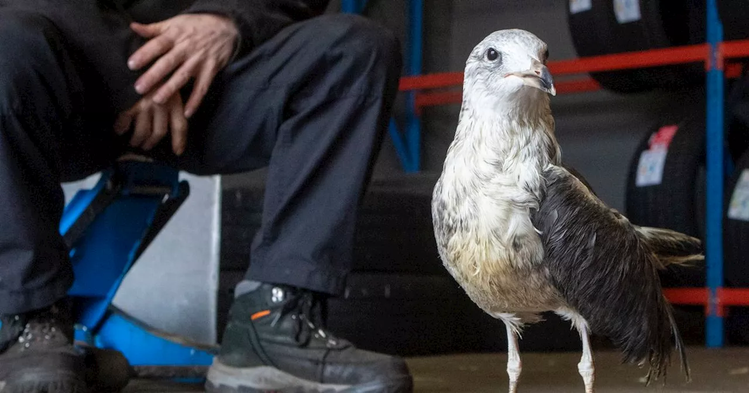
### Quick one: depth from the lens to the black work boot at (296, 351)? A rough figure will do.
187 cm

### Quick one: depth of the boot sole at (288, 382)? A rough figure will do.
188 cm

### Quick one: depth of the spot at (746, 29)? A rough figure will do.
280 cm

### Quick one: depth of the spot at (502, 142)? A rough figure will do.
166 cm

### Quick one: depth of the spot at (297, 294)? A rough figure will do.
190 cm

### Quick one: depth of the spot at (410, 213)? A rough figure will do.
261 cm

